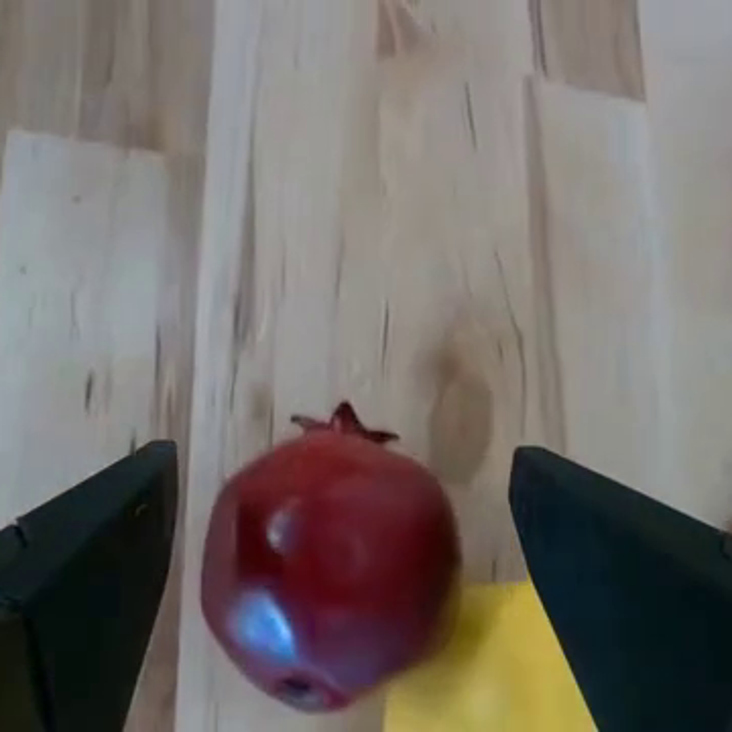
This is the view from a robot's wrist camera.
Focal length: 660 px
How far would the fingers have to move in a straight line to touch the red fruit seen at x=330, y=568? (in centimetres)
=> 1.3
